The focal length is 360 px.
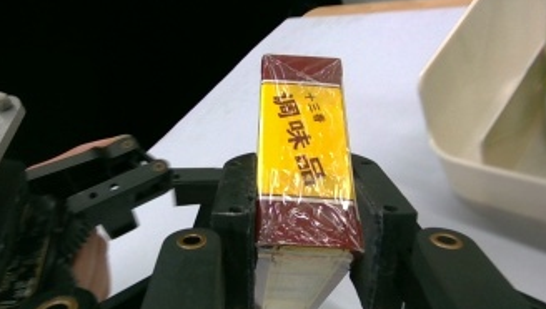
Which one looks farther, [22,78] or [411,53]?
[22,78]

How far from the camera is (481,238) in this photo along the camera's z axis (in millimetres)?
223

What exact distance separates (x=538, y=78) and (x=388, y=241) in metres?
0.216

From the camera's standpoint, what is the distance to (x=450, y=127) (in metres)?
0.246

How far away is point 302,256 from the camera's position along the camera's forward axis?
0.262 ft

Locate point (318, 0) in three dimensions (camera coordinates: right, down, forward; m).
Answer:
(0.184, -0.617, 1.458)

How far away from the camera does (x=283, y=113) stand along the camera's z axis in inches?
3.93

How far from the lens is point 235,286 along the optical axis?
0.079 meters

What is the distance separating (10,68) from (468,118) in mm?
1192

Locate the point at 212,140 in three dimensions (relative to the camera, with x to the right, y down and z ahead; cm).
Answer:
(-7.4, -1.7, 44.1)

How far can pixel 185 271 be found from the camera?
6.0 centimetres

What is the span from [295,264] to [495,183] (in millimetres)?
172

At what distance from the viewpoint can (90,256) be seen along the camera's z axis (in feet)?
0.603

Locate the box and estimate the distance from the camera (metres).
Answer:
(305,150), 0.092 metres

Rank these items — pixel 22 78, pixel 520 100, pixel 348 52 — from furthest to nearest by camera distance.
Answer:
pixel 22 78
pixel 348 52
pixel 520 100

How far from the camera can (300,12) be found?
146.8 centimetres

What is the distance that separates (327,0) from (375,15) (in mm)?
1061

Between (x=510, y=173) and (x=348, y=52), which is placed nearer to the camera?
(x=510, y=173)
